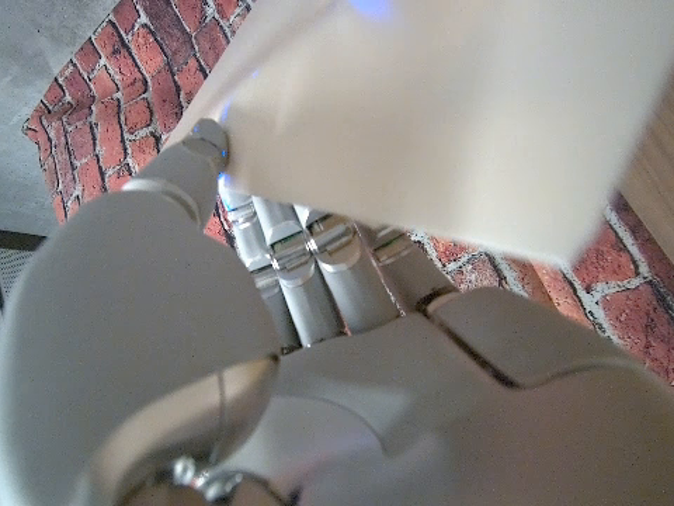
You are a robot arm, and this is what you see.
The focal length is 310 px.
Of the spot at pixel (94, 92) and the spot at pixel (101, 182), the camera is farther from the spot at pixel (94, 92).
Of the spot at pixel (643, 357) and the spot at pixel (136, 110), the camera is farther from the spot at pixel (136, 110).
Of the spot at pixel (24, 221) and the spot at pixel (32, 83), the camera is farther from the spot at pixel (24, 221).
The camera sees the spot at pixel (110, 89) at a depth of 65 centimetres.
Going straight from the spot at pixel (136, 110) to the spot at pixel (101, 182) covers 16 centimetres.
